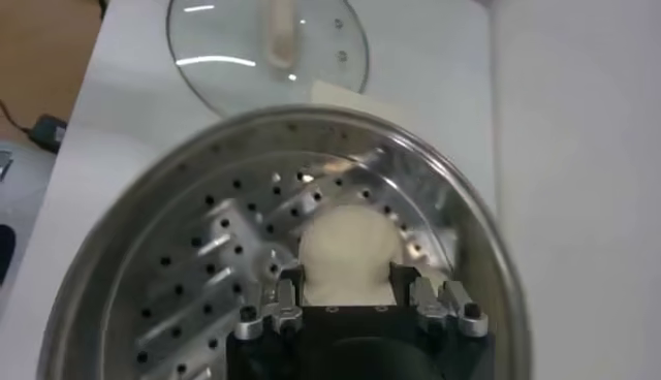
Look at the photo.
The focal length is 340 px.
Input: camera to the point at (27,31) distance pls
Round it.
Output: About 110 cm.
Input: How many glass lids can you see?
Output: One glass lid.
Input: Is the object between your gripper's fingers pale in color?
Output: Yes, it is pale.
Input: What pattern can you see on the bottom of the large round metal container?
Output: It is dotted with many small round holes.
